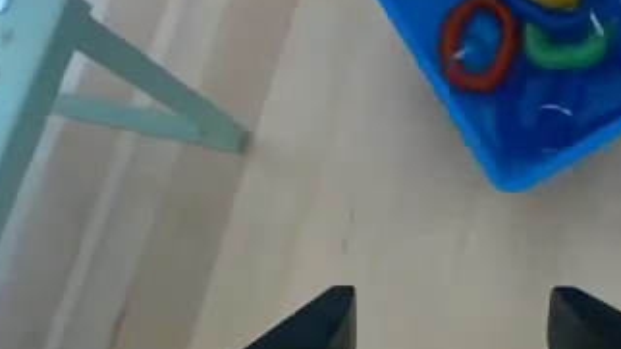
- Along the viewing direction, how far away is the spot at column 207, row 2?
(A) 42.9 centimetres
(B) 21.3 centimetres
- A
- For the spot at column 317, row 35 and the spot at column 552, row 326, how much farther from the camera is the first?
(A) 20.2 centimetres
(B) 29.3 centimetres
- B
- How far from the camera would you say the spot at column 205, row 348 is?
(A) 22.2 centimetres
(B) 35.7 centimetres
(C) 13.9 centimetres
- B
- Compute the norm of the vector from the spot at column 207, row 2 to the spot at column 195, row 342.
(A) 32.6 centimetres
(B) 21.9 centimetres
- B
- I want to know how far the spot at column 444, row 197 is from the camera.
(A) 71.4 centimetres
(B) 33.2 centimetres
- B
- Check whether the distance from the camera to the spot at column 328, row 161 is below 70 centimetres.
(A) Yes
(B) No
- A
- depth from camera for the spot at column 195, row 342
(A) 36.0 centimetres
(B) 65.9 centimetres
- A
